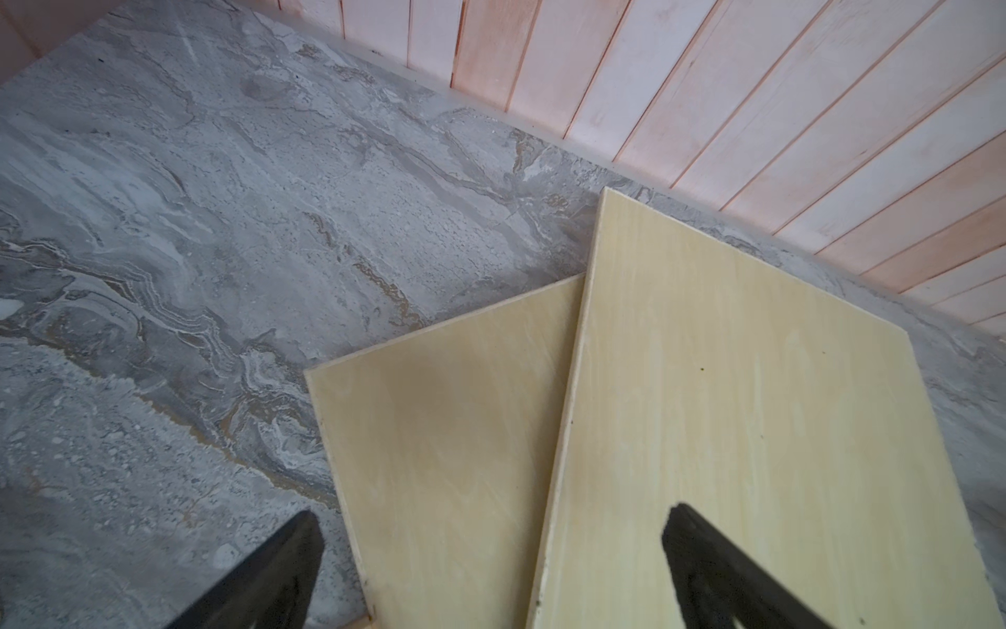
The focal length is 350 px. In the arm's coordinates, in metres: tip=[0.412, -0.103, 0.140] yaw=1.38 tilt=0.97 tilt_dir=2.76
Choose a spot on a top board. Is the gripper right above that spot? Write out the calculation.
Top board: pixel (762, 408)
Spot straight below the gripper: (444, 516)
Error right in the picture: about 0.195 m
Error up in the picture: about 0.057 m
Picture right, in the arm's axes = (cos(yaw), sin(yaw)) = (cos(1.38), sin(1.38)) = (0.190, 0.982)
Picture up, in the arm's axes = (-sin(yaw), cos(yaw)) = (-0.982, 0.190)
Move = error right * picture right + error up * picture up = 0.195 * (0.190, 0.982) + 0.057 * (-0.982, 0.190) = (-0.019, 0.202) m
Target = tip + move = (0.412, -0.103) + (-0.019, 0.202) = (0.393, 0.099) m
Length of the move = sqrt((-0.019)^2 + 0.202^2) = 0.203 m
Lined up (within 0.02 m)? 0.203 >= 0.02, so no
